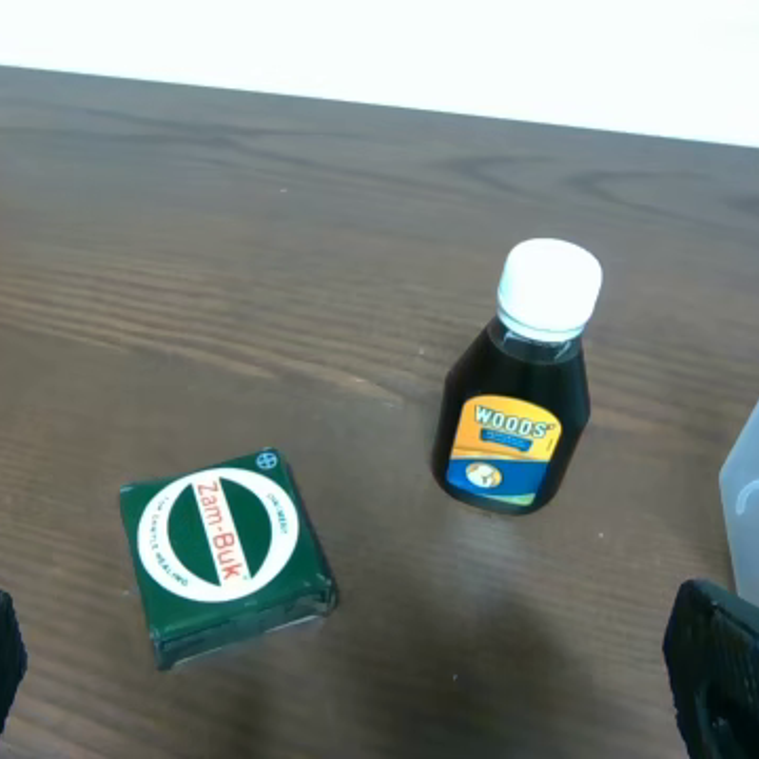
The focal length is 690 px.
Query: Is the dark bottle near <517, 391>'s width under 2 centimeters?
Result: No
